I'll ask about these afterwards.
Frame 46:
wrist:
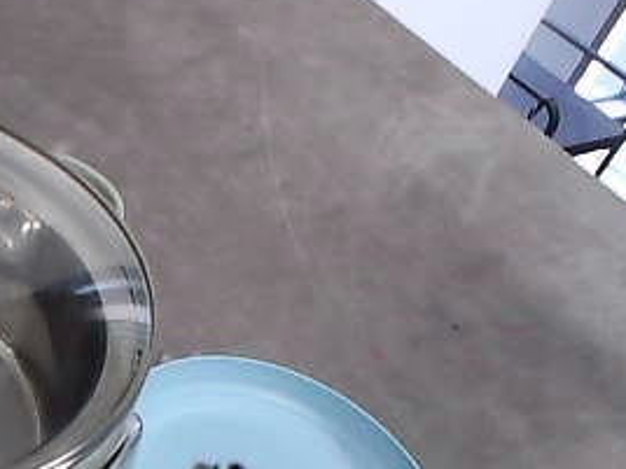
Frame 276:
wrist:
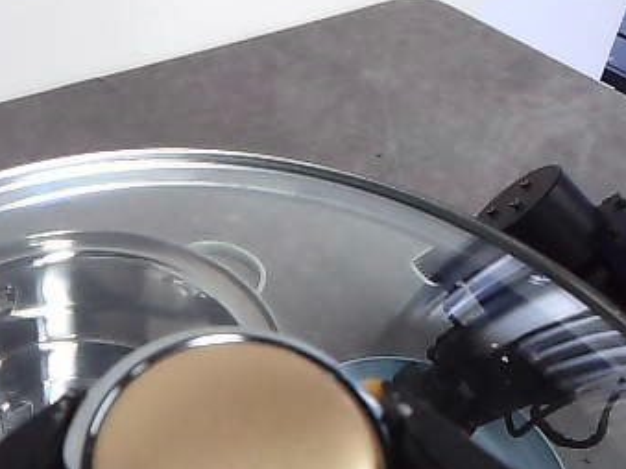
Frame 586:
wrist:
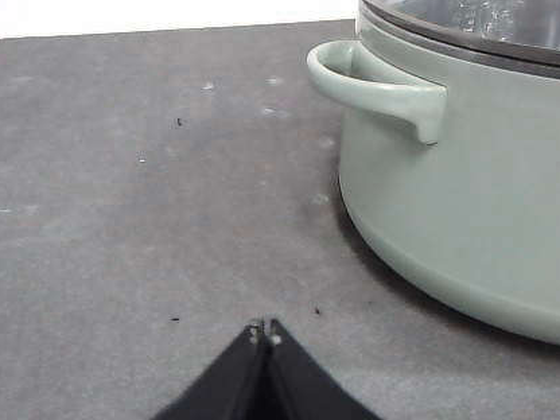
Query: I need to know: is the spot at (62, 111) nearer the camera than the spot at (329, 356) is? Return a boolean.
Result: False
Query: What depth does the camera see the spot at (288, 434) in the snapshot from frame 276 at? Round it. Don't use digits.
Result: Ten centimetres.
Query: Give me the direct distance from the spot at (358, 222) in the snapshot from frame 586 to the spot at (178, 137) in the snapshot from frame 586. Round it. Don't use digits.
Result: Twenty-one centimetres.
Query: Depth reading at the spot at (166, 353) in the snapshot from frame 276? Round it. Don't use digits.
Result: Eleven centimetres.
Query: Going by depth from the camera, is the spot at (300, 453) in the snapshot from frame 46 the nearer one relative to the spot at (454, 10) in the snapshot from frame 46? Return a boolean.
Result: True
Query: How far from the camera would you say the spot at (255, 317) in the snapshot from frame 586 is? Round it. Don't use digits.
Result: Thirty-one centimetres.
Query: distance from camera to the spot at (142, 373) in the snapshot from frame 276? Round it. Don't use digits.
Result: Eleven centimetres.
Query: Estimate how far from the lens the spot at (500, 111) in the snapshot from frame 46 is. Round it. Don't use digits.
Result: One hundred fifteen centimetres.
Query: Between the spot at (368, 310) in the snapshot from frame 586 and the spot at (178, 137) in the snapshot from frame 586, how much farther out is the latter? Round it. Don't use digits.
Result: Seventeen centimetres.
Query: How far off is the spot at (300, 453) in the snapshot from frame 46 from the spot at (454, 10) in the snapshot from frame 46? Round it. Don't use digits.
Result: One hundred seventeen centimetres.
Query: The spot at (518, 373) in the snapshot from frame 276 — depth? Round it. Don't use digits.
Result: Twenty-two centimetres.
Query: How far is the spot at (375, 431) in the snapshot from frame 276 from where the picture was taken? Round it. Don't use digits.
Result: Eleven centimetres.
